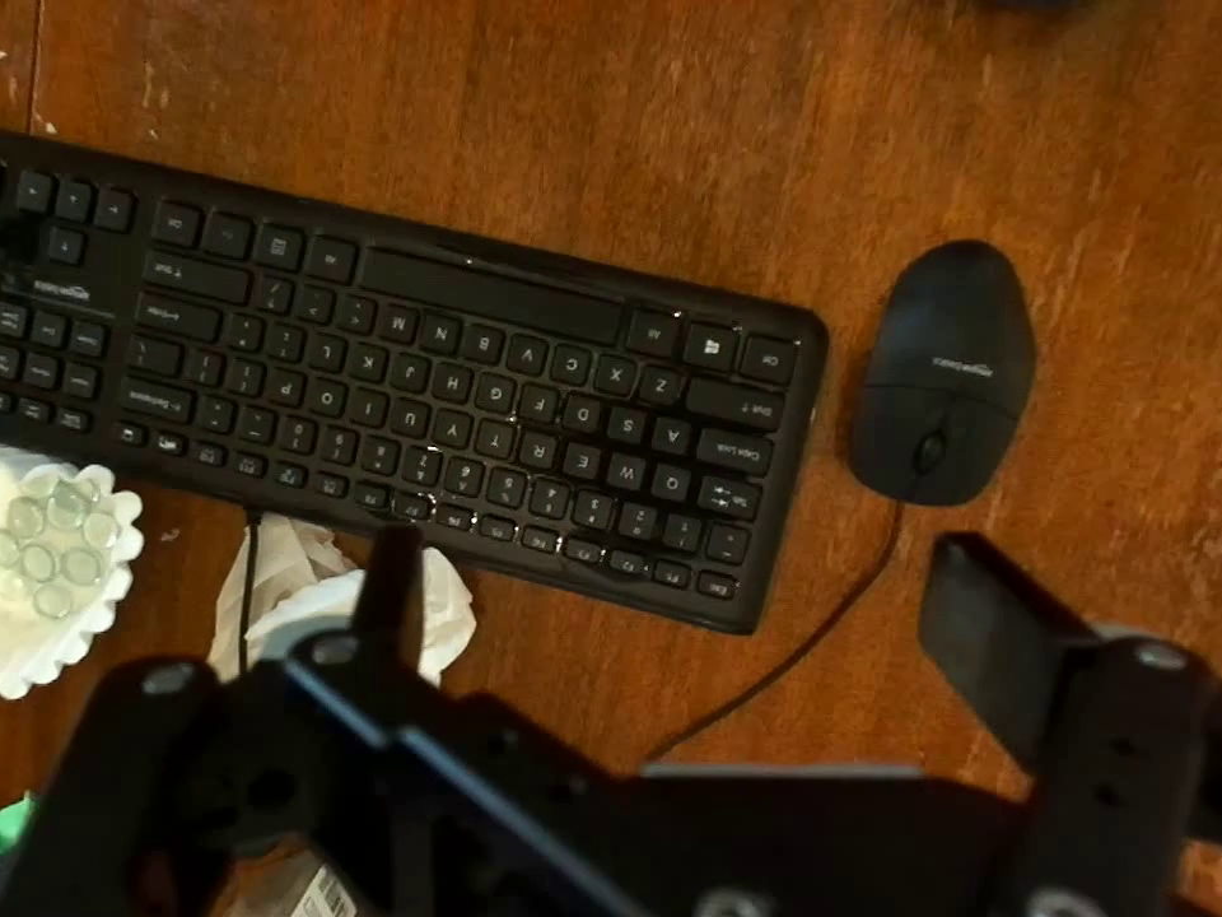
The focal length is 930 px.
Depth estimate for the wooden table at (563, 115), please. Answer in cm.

39.4 centimetres

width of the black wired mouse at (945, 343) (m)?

0.061 metres

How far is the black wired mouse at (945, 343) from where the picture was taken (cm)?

35.7 centimetres

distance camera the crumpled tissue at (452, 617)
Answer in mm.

415 millimetres

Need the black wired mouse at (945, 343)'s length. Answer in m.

0.106 metres

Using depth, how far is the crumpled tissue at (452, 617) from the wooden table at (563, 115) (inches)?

8.7 inches

